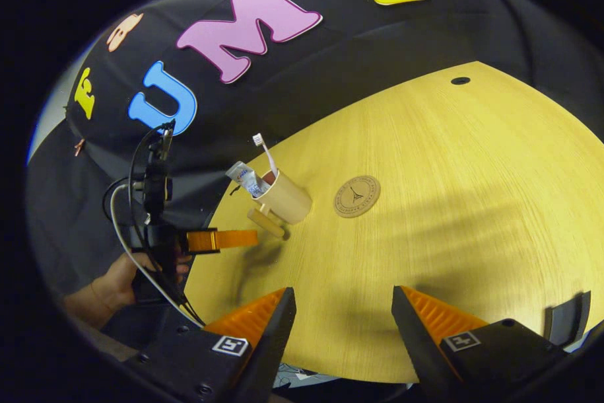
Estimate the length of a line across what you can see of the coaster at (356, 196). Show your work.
Real size ≈ 9.4 cm
Edge pixels: (335, 211), (378, 181)
Size in the image = √((378 - 335)² + (211 - 181)²) = 52 px
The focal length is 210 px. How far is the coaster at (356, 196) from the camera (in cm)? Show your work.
Distance = focal length × real size / size in the image = 210 × 9.4 / 52 = 38.0 cm
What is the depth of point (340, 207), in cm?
36.6
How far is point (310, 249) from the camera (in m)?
0.346
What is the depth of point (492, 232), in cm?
18.3
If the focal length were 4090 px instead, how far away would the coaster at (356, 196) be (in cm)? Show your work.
Distance = focal length × real size / size in the image = 4090 × 9.4 / 52 = 739.3 cm
